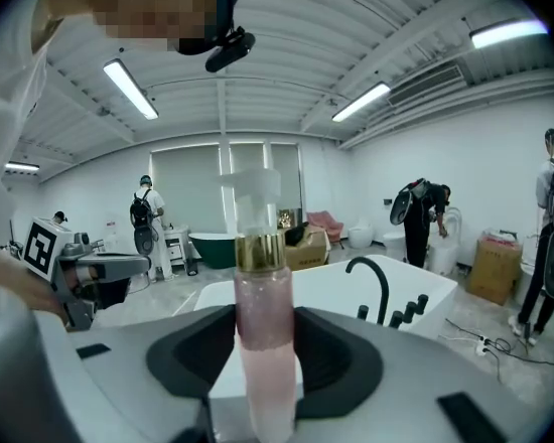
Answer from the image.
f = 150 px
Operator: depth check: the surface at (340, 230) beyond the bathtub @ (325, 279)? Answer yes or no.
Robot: yes
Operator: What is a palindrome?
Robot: A palindrome is a word or phrase that reads the same forwards and backwards.
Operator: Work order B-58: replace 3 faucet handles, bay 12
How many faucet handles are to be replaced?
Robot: 3 faucet handles
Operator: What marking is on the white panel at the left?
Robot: It has a black and white square marker pattern, like a fiducial tag.
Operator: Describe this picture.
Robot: A gripper holds a pink pump bottle in front of a white tub with black fixtures, in a bright white room where several people stand in the background.
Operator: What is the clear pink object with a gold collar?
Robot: A pump bottle
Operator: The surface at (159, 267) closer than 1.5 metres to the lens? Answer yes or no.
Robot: no
